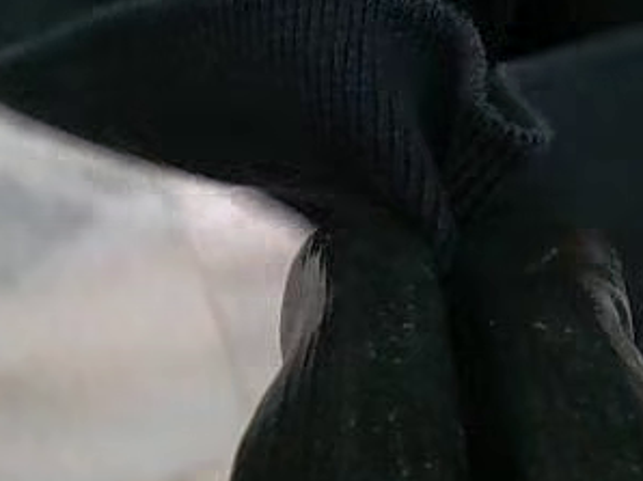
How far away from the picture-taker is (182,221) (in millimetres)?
877

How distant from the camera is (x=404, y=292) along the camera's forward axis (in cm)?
6.9

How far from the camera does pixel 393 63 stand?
83mm

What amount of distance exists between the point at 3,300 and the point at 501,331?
2.839 feet

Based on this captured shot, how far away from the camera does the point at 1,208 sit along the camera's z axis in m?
0.902

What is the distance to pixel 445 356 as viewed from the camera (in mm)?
64

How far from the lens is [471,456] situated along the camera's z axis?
0.061 metres

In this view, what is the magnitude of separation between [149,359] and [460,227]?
0.776 m

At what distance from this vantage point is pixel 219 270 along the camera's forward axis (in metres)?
0.856

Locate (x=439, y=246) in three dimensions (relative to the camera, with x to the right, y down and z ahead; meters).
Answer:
(0.011, 0.001, 0.080)

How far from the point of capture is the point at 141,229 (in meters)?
0.879

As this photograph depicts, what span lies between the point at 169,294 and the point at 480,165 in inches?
30.87

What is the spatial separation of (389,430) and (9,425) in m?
0.839

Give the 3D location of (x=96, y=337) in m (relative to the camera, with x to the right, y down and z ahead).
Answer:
(-0.211, 0.091, 0.847)

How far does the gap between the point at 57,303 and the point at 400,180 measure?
82.4 cm

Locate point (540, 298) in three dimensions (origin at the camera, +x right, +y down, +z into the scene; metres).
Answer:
(0.018, 0.005, 0.069)

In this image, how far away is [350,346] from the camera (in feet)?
0.211
